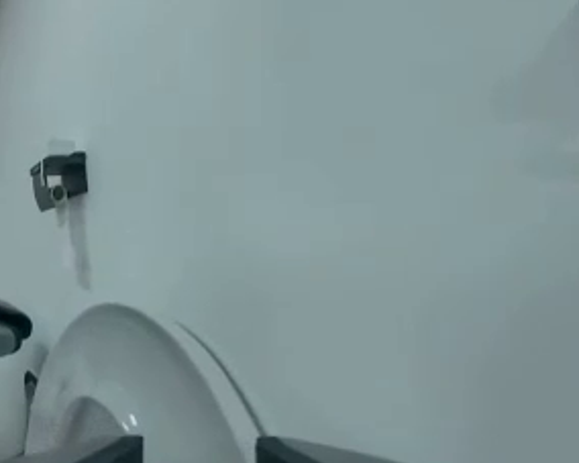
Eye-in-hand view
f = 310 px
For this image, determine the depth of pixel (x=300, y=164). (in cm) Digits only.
43.3
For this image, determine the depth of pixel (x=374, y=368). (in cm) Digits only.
39.1
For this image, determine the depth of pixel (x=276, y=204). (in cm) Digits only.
45.4
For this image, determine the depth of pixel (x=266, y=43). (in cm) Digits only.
44.2
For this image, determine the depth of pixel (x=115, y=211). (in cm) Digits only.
63.9
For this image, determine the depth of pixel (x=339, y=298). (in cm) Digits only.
41.4
